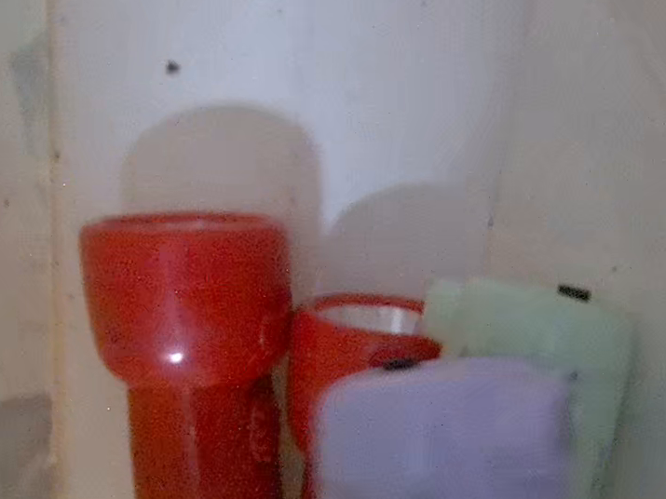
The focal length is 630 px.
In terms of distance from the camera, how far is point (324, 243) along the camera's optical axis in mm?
145

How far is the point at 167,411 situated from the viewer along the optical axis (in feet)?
0.443

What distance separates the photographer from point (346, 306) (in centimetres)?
13.3

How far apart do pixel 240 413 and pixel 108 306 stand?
34 mm

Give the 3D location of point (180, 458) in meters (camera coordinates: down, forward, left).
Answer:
(0.043, 0.137, 0.033)

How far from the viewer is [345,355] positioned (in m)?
0.123

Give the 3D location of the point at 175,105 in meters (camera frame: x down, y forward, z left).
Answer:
(-0.026, 0.143, 0.032)

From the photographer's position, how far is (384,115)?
0.141 metres

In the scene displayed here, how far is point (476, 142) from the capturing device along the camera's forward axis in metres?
0.140

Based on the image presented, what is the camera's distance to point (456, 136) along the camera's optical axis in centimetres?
14.0

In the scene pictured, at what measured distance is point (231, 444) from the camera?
0.139 m

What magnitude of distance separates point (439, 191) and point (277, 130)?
0.037 metres

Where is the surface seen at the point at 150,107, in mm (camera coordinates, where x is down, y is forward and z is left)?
(-26, 143, 37)

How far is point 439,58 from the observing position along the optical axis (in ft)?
0.454
